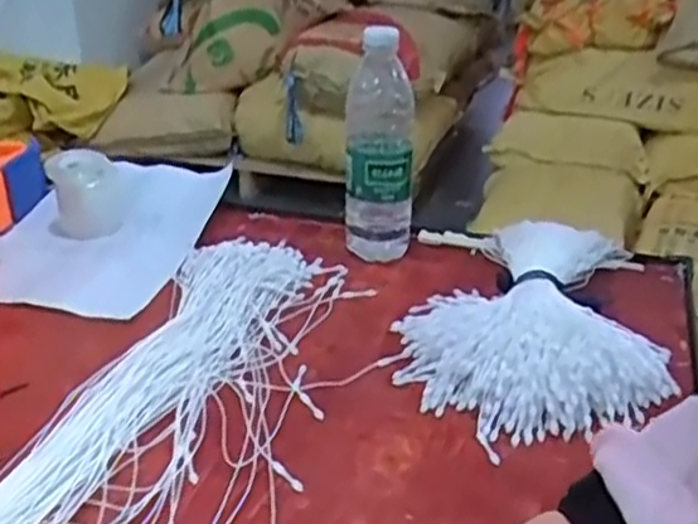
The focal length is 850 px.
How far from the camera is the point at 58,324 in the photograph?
73.2 cm

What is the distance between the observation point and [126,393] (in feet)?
2.02

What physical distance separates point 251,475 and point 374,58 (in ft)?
1.32

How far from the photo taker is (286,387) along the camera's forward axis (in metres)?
0.64

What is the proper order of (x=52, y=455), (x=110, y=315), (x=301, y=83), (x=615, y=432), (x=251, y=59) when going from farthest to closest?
1. (x=251, y=59)
2. (x=301, y=83)
3. (x=110, y=315)
4. (x=52, y=455)
5. (x=615, y=432)

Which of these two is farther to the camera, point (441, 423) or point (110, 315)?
point (110, 315)

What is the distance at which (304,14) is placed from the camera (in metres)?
2.85

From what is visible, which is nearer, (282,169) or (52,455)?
(52,455)

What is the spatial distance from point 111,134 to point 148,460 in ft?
7.72

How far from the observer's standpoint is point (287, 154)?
9.270ft

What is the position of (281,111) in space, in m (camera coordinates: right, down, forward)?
(-0.210, -0.470, 2.659)

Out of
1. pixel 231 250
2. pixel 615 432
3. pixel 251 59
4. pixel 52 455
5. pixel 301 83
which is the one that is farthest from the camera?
pixel 251 59

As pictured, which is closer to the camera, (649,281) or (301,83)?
(649,281)

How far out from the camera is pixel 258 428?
0.59 m

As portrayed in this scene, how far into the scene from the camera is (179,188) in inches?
37.26

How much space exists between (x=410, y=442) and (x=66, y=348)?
0.30 metres

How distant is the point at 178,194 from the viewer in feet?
3.06

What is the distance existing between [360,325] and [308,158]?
2.15 m

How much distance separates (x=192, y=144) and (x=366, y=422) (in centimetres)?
229.8

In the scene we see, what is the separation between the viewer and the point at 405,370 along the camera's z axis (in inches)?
25.83

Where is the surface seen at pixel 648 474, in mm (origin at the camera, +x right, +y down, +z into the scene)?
(124, 88, 352)

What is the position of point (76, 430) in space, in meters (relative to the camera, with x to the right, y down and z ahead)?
(-0.189, 0.117, 0.589)

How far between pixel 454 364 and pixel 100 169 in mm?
455
